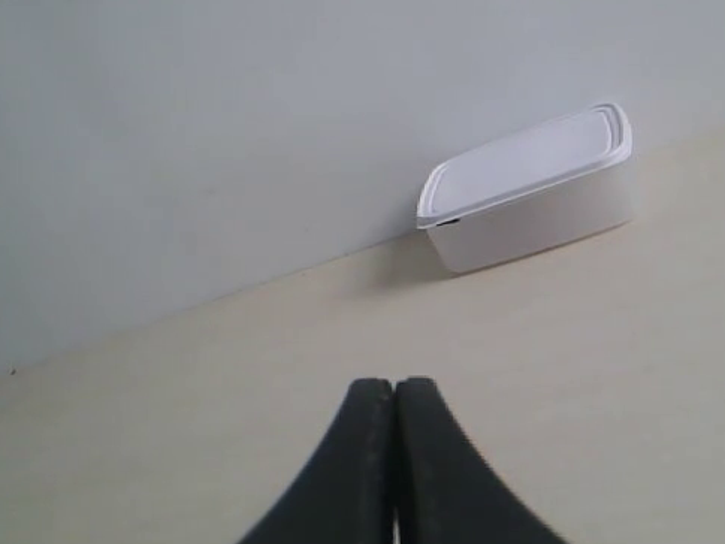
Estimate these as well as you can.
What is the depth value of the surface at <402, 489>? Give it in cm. approx. 10 cm
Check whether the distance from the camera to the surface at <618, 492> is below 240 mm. no
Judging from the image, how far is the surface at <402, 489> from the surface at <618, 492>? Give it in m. approx. 0.31 m
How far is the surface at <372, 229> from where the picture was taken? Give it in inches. approx. 30 in
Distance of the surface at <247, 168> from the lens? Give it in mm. approx. 761 mm
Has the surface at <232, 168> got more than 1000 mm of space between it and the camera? no
